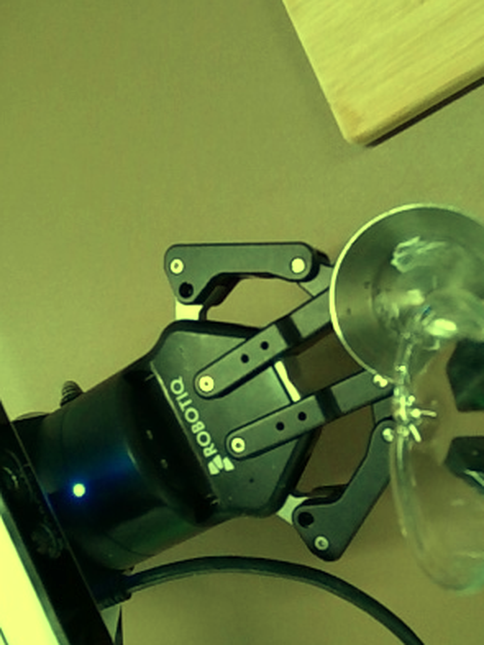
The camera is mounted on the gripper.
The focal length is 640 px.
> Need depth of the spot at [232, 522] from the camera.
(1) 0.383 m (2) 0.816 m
(1)
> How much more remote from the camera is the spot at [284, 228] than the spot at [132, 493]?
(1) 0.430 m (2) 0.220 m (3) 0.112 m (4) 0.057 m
(3)
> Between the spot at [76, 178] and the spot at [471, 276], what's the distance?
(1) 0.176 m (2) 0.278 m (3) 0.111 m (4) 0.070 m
(2)
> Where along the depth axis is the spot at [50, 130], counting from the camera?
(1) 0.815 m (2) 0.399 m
(2)
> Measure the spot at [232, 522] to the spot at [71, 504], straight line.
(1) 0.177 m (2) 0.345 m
(1)
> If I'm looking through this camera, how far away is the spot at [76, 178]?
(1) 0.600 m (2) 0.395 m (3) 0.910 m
(2)
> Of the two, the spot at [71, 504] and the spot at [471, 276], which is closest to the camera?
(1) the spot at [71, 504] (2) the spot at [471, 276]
(2)
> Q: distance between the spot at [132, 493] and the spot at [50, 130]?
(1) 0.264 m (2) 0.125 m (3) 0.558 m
(1)
